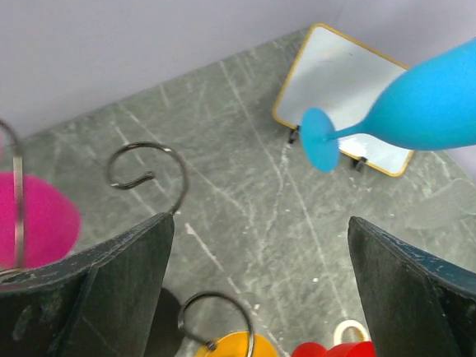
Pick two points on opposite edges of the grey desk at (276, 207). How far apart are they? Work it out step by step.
Actual size ≈ 59.1 cm
Edges: (218, 63), (331, 342)
Size in pixels = sqrt((331 - 218)^2 + (342 - 63)^2) = 301 px
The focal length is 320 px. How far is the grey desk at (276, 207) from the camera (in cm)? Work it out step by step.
Depth = focal length * actual size / size in pixels = 320 * 59.1 / 301 = 62.8 cm
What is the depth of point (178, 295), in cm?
48.4
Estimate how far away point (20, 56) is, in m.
0.423
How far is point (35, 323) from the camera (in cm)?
6.5
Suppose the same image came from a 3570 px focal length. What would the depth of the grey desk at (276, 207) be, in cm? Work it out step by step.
Depth = focal length * actual size / size in pixels = 3570 * 59.1 / 301 = 701.0 cm
